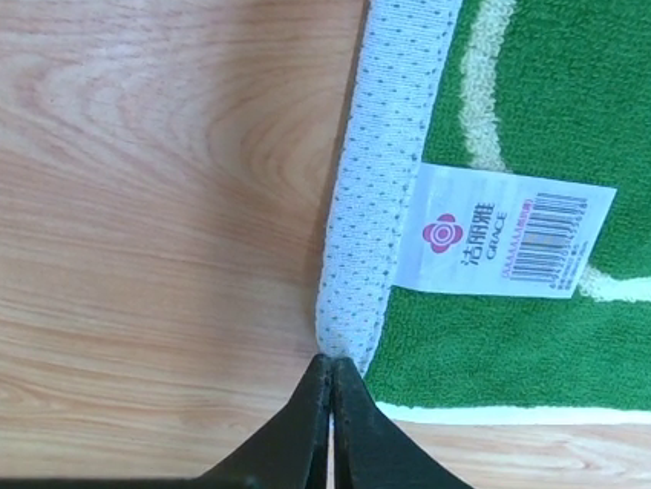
[request] How far apart are the surface at (322, 311) and the surface at (127, 342) in real space, point to point in centimeters?
[reply] The 3D distance between the surface at (322, 311) and the surface at (127, 342) comes to 5.2 cm.
[request] Seen from the camera, which is farther off, the surface at (143, 322) or the surface at (434, 14)?
[reply] Of the surface at (143, 322) and the surface at (434, 14), the one sitting further away is the surface at (143, 322).
[request] What distance is the surface at (613, 140) from the camera at in centimeters?
[reply] The distance from the camera to the surface at (613, 140) is 13.4 cm.
[request] Depth check: which is nearer the camera, the surface at (322, 311) or the surface at (579, 439)?
[reply] Checking the surface at (322, 311) against the surface at (579, 439), the one with less depth is the surface at (322, 311).
[request] Does the surface at (127, 342) or the surface at (288, 134) sit farther from the camera?
[reply] Of the surface at (127, 342) and the surface at (288, 134), the one sitting further away is the surface at (127, 342).
[request] distance the surface at (143, 322) and the surface at (579, 439)
(in centimeters)
[reply] The distance separating the surface at (143, 322) and the surface at (579, 439) is roughly 14.2 cm.
